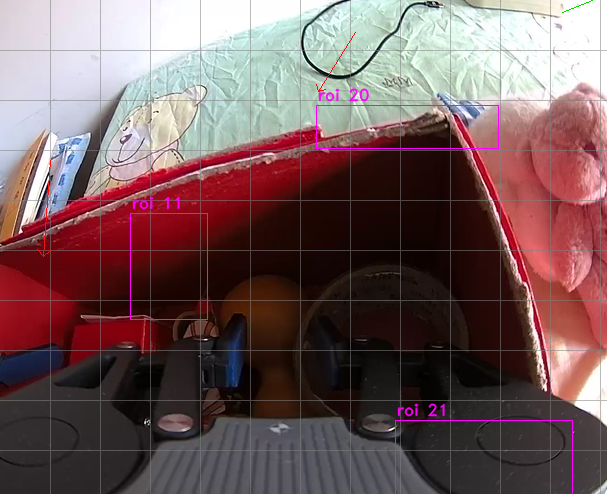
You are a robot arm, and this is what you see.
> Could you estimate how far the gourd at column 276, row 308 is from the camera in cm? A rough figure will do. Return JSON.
{"estimate_cm": 18}
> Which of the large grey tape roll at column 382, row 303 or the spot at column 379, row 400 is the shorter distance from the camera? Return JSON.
{"estimate": "spot at column 379, row 400"}
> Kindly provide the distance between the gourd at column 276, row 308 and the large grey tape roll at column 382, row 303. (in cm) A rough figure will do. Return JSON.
{"estimate_cm": 7}
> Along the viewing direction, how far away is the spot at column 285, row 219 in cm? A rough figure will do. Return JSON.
{"estimate_cm": 17}
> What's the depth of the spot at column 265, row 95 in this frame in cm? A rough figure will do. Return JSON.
{"estimate_cm": 36}
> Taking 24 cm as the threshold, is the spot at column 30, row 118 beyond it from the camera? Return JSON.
{"estimate": true}
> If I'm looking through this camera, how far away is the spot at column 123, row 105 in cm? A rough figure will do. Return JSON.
{"estimate_cm": 46}
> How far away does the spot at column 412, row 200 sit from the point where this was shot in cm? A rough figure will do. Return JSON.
{"estimate_cm": 16}
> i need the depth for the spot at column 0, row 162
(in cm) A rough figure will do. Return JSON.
{"estimate_cm": 55}
